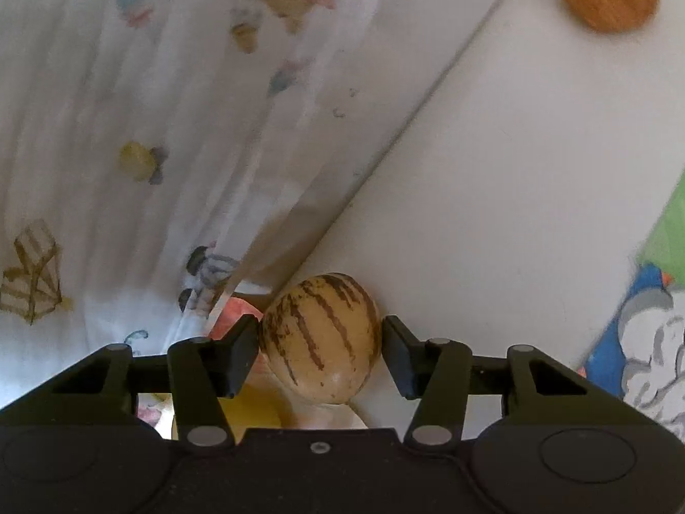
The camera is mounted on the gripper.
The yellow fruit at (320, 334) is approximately 0.043 m in width.
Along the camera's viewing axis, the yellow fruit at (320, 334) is 0.124 m out.
